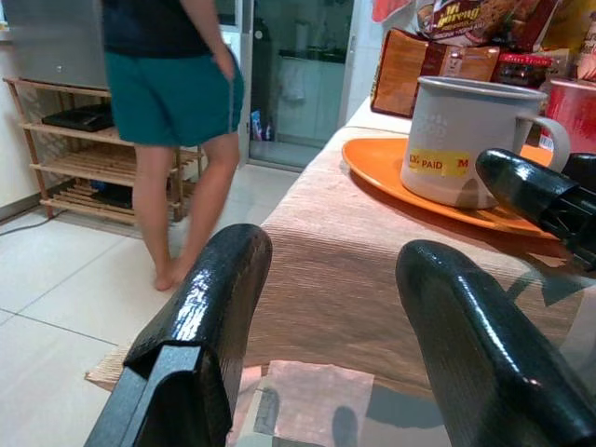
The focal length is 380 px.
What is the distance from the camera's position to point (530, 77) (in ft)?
1.637

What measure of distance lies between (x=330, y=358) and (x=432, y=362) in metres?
0.179

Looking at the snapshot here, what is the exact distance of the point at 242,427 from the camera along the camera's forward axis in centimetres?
26.0

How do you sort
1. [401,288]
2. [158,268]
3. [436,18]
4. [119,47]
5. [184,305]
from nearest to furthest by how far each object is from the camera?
[184,305] < [401,288] < [436,18] < [119,47] < [158,268]

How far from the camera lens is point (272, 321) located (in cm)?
24.7

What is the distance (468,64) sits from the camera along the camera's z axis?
547mm

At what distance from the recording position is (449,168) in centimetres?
25.0

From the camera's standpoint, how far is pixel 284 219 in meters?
0.243

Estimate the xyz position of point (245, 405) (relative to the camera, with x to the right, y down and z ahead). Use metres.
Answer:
(-0.039, 0.125, 0.256)

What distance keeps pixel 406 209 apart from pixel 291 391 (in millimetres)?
151

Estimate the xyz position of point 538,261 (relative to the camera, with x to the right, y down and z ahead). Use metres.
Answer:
(0.139, 0.022, 0.219)

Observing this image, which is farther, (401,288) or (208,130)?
(208,130)

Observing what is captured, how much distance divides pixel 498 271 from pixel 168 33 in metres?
0.941

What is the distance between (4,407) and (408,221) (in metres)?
1.125

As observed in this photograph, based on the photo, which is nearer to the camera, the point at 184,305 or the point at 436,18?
the point at 184,305

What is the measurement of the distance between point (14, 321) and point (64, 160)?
0.739 metres

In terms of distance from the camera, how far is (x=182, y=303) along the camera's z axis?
66 millimetres

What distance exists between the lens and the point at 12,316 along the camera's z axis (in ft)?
3.797

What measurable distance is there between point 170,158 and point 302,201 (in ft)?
3.115

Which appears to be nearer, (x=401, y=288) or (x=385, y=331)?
(x=401, y=288)

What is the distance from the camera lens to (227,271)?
0.074 meters

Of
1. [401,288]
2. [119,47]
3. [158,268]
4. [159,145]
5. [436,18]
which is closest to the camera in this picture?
[401,288]

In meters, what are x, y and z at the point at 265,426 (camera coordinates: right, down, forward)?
(-0.025, 0.141, 0.259)
